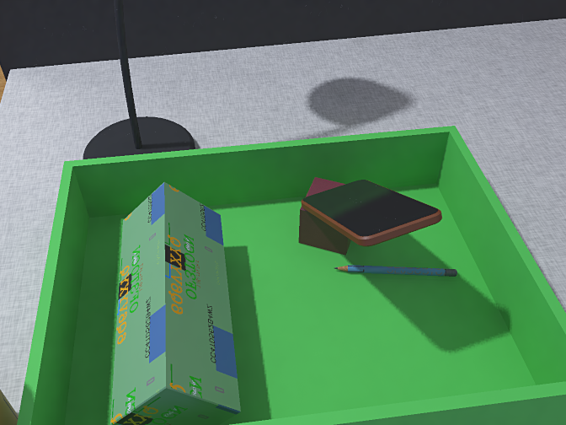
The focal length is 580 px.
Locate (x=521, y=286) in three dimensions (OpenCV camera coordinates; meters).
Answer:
(0.199, 0.061, 0.493)

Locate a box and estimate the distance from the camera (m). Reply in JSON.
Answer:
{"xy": [173, 317], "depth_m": 0.426}

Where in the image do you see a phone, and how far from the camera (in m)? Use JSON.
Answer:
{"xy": [371, 212], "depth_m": 0.477}

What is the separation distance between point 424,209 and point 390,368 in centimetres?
14.1

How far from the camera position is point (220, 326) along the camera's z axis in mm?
461

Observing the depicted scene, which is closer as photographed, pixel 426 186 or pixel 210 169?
pixel 210 169

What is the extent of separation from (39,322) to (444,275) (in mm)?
361

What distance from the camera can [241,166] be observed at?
599mm

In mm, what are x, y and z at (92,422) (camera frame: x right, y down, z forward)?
(-151, 166, 459)

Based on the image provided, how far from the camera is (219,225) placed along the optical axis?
54.8cm

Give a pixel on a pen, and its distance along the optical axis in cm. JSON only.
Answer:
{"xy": [398, 270], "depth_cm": 56.2}

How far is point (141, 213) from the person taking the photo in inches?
20.71

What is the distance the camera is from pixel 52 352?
44.5 centimetres

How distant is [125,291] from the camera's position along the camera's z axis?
0.48 m

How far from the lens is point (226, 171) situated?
1.971 ft

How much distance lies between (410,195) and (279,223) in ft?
0.49

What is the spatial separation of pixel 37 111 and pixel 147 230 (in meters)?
0.36

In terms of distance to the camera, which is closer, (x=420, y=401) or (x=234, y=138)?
(x=420, y=401)

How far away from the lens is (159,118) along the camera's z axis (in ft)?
2.35

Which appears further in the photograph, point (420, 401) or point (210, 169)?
point (210, 169)
